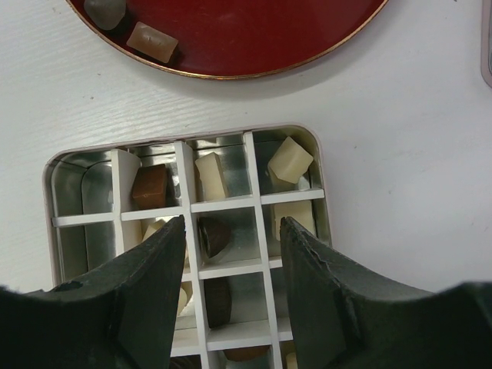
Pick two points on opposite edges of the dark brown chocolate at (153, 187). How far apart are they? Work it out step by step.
Physical size: about 2.4 cm
Edge pixels: (133, 187), (166, 187)
Apparent size = 166 - 133 = 33 px
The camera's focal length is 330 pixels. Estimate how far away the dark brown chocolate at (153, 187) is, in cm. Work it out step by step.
Distance from the camera = focal length * physical size / apparent size = 330 * 2.4 / 33 = 24.0 cm
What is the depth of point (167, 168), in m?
0.264
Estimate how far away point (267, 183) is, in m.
0.262
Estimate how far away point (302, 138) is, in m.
0.230
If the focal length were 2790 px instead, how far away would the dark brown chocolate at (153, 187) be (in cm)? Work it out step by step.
Distance from the camera = focal length * physical size / apparent size = 2790 * 2.4 / 33 = 202.9 cm
